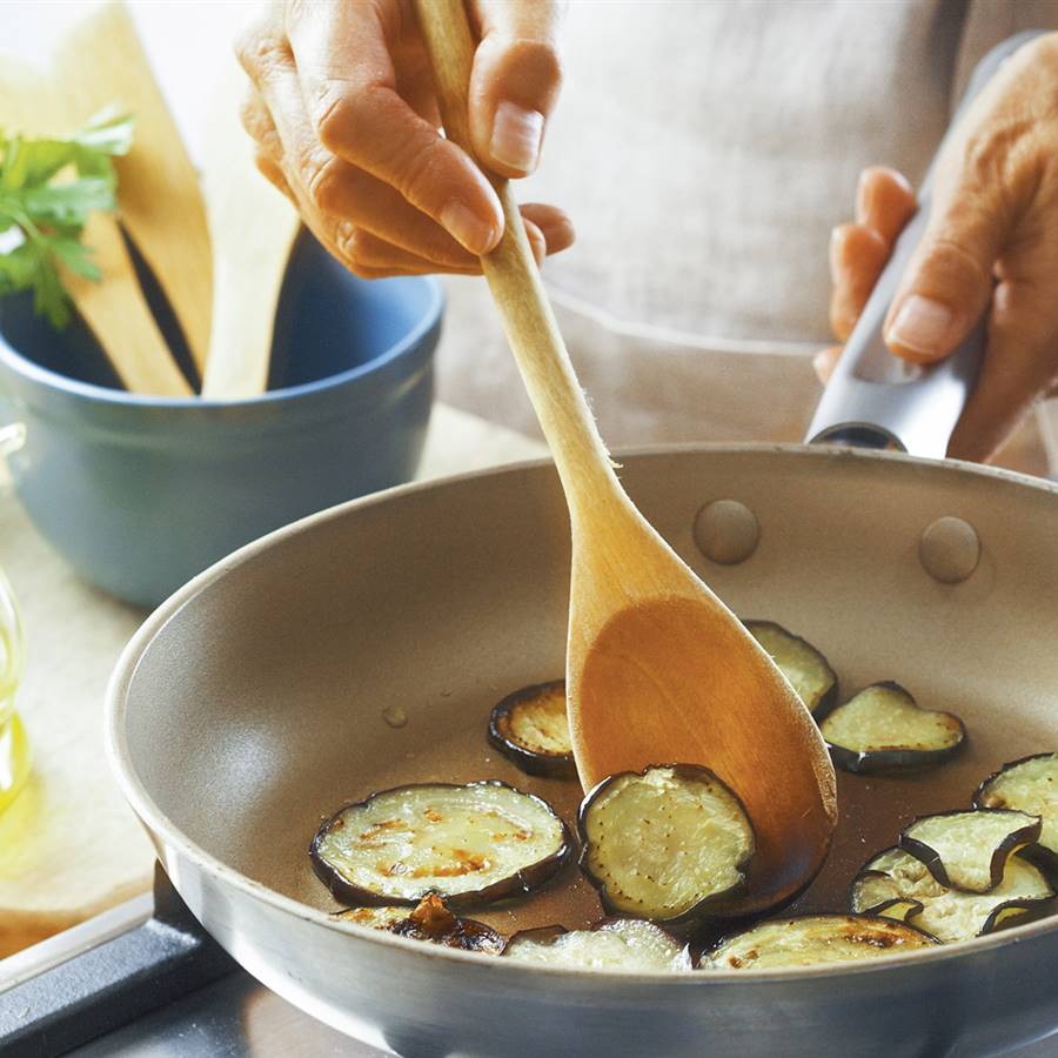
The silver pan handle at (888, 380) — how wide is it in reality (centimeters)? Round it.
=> 4 cm
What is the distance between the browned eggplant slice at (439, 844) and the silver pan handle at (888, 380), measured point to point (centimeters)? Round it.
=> 19 cm
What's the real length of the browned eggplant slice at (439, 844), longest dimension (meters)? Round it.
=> 0.06 m
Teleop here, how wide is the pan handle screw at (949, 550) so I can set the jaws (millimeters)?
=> 17 mm
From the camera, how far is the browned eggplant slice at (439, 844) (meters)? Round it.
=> 0.53 m
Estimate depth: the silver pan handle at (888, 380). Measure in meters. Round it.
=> 0.62 m
